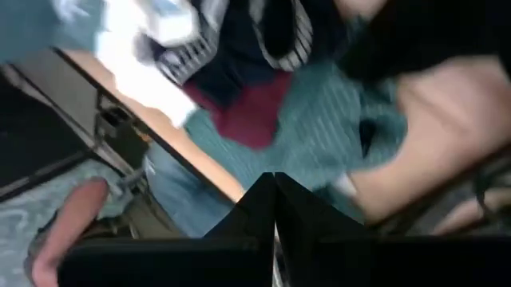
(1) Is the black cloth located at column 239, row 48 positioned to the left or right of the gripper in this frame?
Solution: left
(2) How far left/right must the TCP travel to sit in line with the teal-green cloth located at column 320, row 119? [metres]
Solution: right 0.070 m
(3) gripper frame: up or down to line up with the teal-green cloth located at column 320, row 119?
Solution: down
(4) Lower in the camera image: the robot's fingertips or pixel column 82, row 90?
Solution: the robot's fingertips
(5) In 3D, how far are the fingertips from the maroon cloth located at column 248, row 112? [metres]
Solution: 0.209 m
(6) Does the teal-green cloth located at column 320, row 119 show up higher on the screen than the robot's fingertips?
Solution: yes
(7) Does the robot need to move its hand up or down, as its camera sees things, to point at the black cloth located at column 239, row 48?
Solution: up
